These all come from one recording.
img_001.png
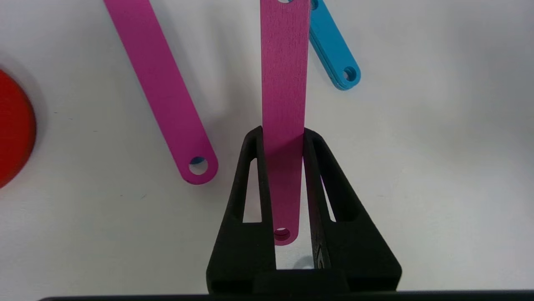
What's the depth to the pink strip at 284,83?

4 inches

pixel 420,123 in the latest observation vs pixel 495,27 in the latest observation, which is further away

pixel 495,27 in the latest observation

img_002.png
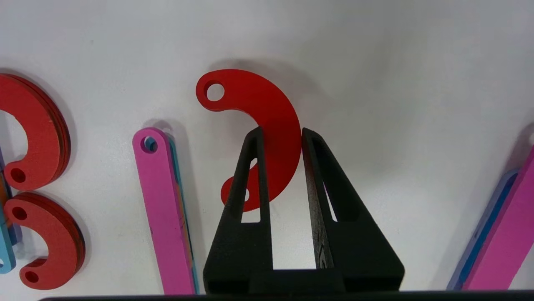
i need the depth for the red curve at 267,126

5 inches

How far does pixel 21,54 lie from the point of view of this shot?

6 inches

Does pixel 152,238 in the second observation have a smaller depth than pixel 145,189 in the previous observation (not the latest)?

no

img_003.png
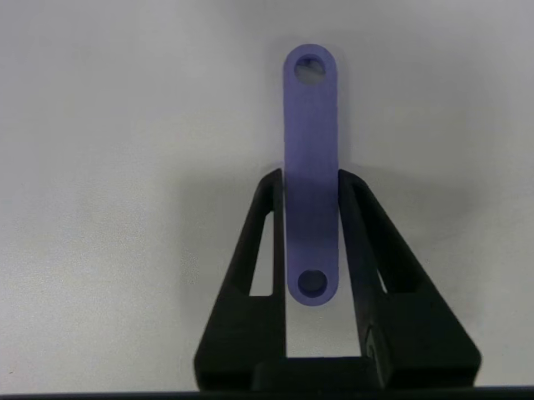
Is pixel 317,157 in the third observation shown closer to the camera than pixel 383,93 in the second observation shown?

yes

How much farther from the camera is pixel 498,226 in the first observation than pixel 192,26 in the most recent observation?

4 inches

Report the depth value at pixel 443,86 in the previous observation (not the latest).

5 inches

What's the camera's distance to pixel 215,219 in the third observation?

5 inches

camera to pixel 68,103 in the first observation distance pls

5 inches

